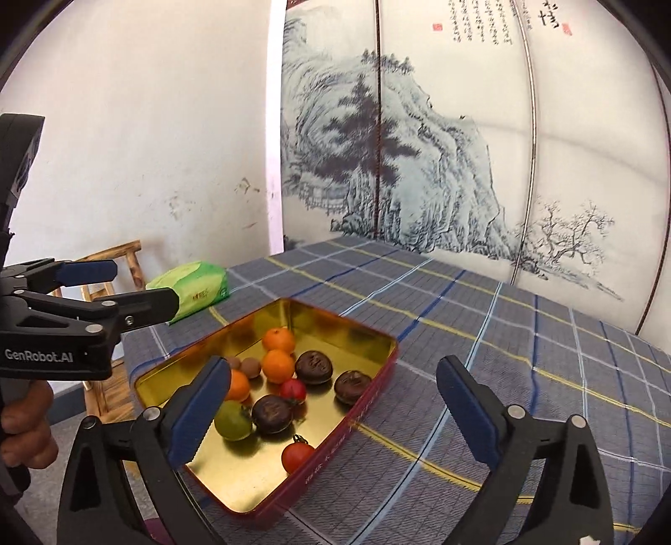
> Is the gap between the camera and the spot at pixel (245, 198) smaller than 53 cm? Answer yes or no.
No.
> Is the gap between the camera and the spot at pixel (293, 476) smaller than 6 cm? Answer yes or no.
No.
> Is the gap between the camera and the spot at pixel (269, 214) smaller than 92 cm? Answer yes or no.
No.
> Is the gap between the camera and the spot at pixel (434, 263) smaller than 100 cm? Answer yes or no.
Yes.
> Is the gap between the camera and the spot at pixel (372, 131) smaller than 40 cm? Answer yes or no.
No.
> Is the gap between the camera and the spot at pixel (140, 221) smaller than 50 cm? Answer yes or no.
No.
